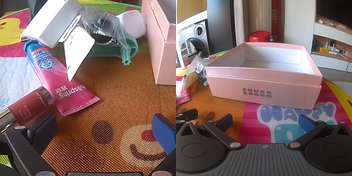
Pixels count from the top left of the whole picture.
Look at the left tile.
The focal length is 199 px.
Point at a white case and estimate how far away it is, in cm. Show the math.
Location: (133, 22)
Edges: (127, 10), (141, 36)
Apparent span = √((141 − 127)² + (36 − 10)²) = 30 px
Real span ≈ 4.1 cm
Depth = focal length × real span ÷ apparent span = 199 × 4.1 ÷ 30 = 27.2 cm
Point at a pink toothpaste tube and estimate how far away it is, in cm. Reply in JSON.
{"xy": [60, 76], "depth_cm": 19.6}
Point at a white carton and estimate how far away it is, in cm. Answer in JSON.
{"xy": [55, 20], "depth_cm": 22.7}
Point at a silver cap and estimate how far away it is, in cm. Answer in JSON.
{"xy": [2, 121], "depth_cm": 13.7}
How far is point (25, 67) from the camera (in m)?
0.225
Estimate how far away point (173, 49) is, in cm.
17.6
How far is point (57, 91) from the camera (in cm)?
18.3
